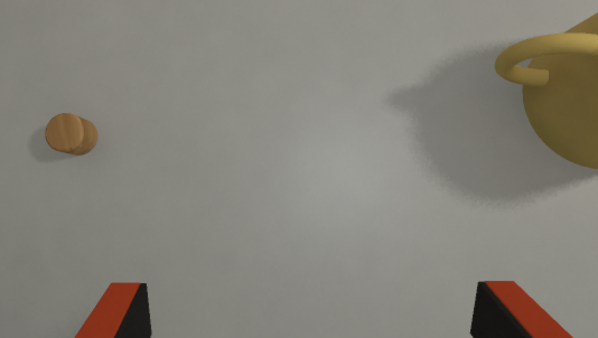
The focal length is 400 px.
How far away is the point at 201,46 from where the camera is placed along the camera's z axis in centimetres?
25.9

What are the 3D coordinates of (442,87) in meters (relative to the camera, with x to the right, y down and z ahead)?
(0.091, -0.053, 0.264)

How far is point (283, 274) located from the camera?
251 millimetres

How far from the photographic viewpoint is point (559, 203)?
262mm

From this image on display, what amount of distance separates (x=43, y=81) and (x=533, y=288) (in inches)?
13.28

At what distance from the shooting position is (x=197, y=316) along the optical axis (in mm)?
246

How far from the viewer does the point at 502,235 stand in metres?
0.259

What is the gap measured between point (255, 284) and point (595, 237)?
0.206m

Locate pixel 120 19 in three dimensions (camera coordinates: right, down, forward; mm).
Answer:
(-124, -103, 257)

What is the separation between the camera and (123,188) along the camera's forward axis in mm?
249

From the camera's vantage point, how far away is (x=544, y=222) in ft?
0.856

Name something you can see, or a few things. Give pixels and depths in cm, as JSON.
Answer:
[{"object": "cylinder", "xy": [71, 134], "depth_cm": 22.9}]

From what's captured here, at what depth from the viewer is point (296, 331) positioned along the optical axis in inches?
9.78

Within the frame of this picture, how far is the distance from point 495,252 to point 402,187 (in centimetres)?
6.6
